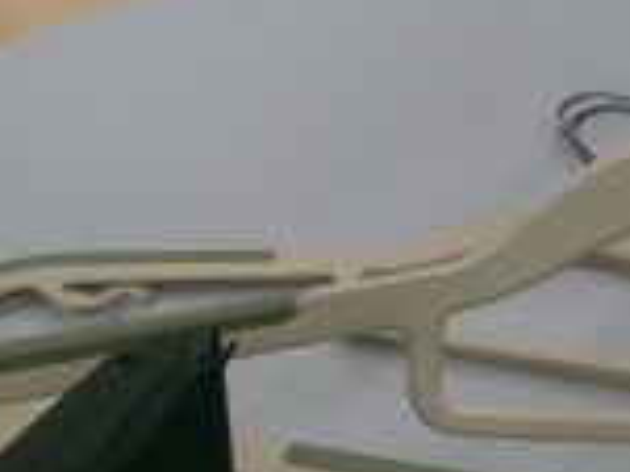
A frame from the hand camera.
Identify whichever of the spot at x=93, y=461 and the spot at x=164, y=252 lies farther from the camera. The spot at x=164, y=252
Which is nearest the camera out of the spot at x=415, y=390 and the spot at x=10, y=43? The spot at x=415, y=390
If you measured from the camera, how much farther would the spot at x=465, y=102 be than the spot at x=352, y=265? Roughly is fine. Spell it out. Seven centimetres
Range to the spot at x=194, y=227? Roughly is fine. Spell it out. Thirty-three centimetres
